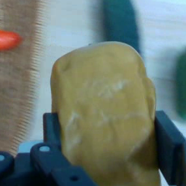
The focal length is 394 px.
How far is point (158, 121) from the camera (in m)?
0.175
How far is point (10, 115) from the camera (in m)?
0.366
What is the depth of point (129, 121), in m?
0.177
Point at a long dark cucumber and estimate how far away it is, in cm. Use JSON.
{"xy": [121, 13], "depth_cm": 41.8}
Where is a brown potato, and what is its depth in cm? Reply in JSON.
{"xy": [106, 111], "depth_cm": 18.0}
